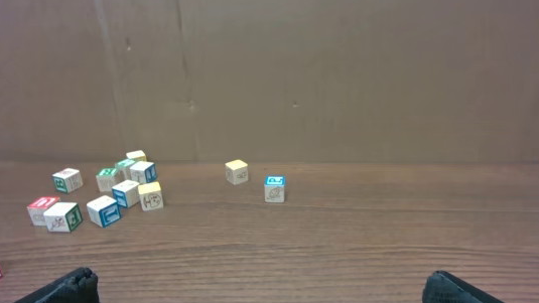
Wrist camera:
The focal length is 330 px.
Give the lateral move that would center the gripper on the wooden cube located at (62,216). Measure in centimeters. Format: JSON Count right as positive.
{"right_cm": -27.9}

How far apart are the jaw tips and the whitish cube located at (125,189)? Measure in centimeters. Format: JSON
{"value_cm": 44.7}

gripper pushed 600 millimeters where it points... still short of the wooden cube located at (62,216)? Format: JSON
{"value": false}

